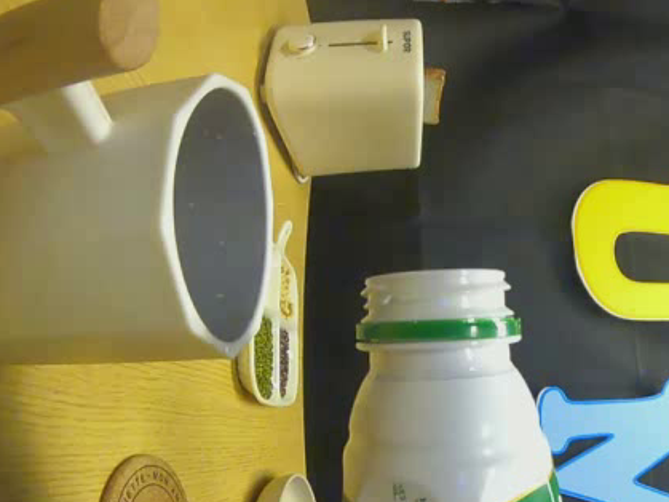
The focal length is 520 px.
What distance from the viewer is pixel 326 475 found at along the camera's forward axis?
2.332 feet

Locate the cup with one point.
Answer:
(90, 221)

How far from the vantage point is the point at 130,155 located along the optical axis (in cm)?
10.5

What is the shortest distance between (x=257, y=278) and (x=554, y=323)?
2.244ft

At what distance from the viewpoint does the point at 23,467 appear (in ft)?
0.481

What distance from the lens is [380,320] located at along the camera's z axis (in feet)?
0.347

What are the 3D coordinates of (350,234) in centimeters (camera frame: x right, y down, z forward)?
(2.3, -3.0, 81.6)

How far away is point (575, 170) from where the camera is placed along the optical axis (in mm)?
805

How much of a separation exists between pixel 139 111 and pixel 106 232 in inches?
1.29

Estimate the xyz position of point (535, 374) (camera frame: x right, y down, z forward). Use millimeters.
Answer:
(298, 206, 715)

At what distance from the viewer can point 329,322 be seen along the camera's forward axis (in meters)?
0.778

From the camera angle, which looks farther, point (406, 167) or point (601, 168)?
point (601, 168)

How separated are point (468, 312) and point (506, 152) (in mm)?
797

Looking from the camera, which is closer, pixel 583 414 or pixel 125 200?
pixel 125 200

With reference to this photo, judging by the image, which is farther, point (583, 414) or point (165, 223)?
point (583, 414)

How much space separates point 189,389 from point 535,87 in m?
0.827

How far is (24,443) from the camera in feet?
0.499

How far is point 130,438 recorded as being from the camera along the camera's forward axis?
0.740 feet
